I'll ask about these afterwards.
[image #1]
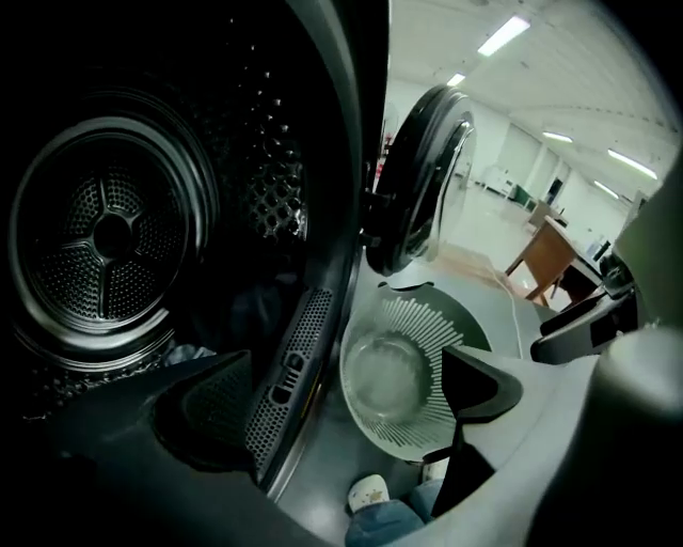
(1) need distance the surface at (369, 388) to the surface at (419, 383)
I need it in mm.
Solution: About 168 millimeters
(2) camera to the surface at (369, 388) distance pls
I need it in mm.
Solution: About 435 millimeters
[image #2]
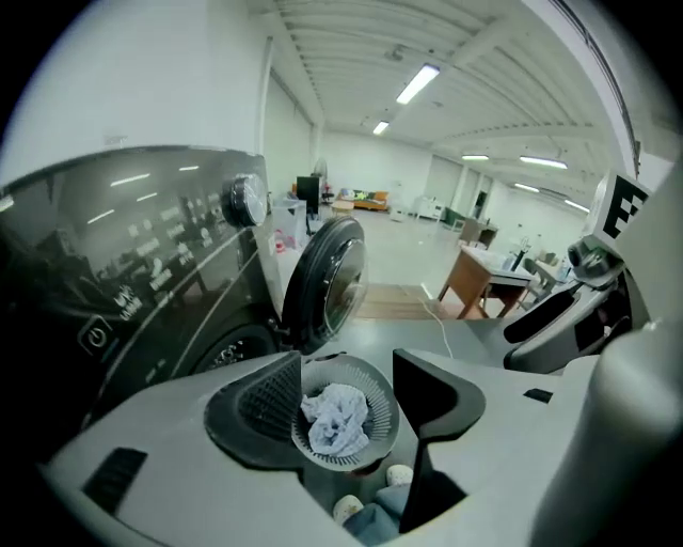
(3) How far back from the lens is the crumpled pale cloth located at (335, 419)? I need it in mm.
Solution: About 437 millimeters
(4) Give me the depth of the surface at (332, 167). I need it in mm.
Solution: About 4684 millimeters
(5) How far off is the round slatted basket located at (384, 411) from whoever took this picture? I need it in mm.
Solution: About 443 millimeters
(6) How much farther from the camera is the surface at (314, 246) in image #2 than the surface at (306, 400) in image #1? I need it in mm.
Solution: 143 millimeters
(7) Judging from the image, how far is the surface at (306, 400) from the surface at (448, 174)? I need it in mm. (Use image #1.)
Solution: About 394 millimeters
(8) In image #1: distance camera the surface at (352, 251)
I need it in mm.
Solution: About 244 millimeters
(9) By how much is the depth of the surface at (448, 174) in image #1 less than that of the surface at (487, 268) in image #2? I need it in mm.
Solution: 698 millimeters
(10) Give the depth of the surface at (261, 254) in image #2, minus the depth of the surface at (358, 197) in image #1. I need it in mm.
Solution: 54 millimeters
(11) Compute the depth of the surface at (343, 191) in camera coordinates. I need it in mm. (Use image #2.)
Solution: About 5114 millimeters
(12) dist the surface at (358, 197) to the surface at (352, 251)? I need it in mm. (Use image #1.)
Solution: About 85 millimeters
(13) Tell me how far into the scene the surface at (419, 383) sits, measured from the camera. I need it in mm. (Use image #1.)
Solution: About 440 millimeters
